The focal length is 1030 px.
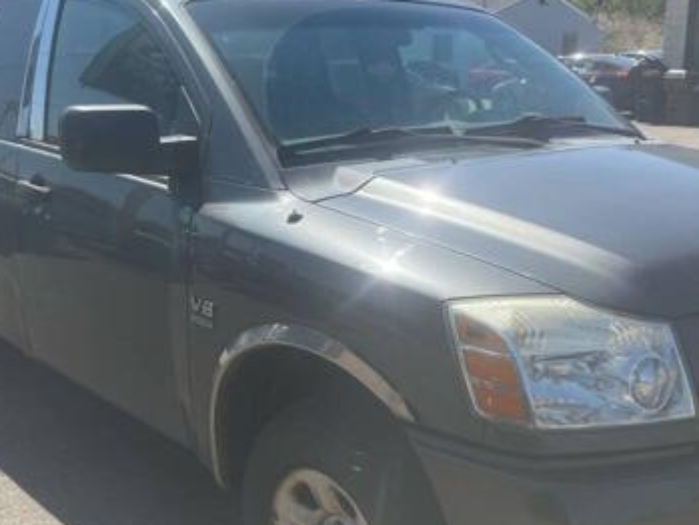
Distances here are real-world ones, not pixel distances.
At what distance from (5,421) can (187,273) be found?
221 centimetres

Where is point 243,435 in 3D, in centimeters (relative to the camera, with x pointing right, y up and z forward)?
(-31, -50, 299)

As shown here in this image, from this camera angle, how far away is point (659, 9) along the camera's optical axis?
71.4 meters

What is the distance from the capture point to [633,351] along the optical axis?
2157mm

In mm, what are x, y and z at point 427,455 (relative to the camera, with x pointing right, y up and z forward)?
(171, -422, 2236)

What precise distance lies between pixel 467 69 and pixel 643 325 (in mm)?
1754

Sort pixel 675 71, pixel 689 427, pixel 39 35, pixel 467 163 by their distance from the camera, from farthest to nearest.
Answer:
pixel 675 71 > pixel 39 35 > pixel 467 163 > pixel 689 427

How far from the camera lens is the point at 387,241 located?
2478 mm

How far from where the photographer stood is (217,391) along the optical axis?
114 inches

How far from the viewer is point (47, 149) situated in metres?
3.82

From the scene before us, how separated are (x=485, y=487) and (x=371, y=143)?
130 centimetres

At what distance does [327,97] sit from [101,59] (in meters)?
0.93

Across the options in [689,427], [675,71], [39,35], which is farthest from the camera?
[675,71]

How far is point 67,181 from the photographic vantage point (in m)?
3.59

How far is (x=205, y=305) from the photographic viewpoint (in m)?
2.91

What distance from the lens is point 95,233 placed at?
11.1 feet

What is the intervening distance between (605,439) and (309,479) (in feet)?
2.76

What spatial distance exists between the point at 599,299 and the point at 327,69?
57.2 inches

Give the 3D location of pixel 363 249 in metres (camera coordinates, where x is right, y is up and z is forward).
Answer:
(0.03, 0.03, 2.49)

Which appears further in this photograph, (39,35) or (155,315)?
(39,35)

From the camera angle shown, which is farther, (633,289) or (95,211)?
(95,211)

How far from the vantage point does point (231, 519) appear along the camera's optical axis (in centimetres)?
382
